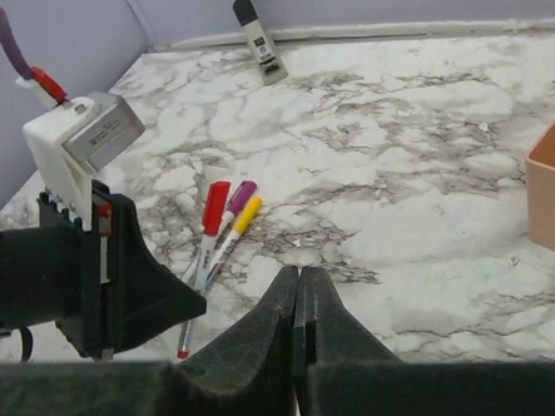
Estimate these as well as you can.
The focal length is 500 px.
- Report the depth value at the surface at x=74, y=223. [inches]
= 11.2
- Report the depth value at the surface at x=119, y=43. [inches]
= 33.1
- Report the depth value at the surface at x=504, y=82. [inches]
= 18.6
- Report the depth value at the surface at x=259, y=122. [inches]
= 23.2
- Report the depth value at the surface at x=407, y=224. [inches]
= 16.2
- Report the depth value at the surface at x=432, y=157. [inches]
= 17.6
